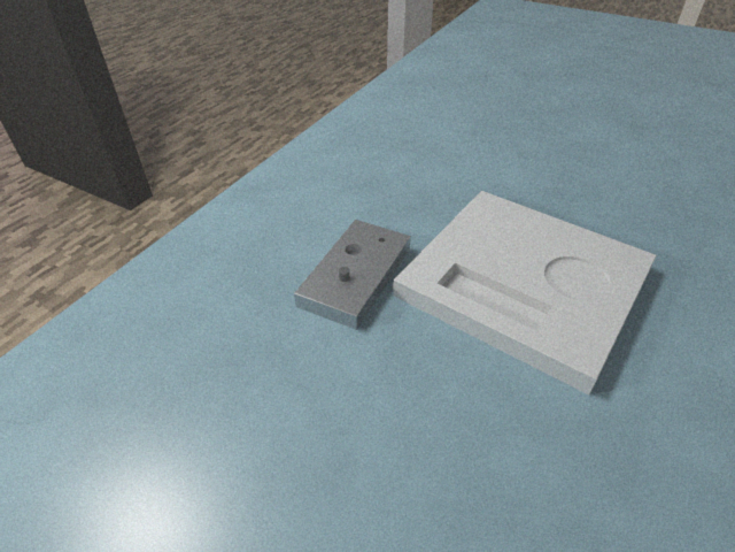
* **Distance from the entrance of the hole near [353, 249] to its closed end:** 7 millimetres
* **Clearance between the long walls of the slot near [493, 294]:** 27 millimetres
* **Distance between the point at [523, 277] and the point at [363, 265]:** 120 millimetres
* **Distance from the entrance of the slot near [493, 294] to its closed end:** 9 millimetres
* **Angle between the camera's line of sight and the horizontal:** 44°
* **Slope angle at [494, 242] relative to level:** 0°
